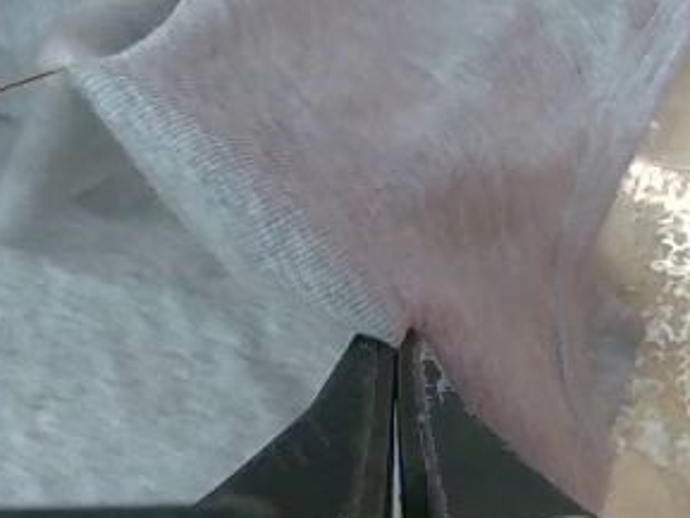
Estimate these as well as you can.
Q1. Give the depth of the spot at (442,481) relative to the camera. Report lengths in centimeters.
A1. 8.6 cm.

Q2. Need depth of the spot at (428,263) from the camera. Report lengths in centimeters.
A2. 17.1 cm.

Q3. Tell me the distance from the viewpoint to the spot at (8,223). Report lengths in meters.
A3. 0.291 m.

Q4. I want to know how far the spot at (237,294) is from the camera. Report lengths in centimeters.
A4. 27.6 cm.

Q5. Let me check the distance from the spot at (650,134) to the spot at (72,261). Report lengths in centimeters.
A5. 17.3 cm.

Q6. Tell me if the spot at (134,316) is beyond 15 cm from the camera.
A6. Yes.

